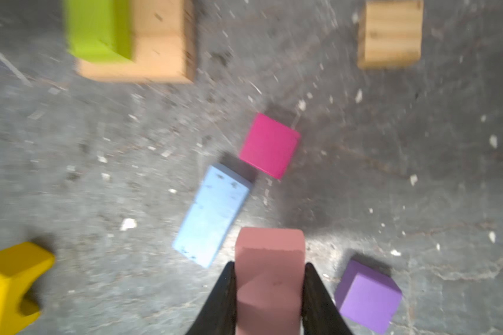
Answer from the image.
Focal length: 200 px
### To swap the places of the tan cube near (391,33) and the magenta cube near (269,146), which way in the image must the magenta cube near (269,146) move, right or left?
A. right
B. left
A

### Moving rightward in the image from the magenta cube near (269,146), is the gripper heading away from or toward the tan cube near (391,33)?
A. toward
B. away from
A

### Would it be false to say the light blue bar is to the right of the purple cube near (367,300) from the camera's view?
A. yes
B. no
A

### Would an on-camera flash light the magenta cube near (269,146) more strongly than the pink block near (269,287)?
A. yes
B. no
B

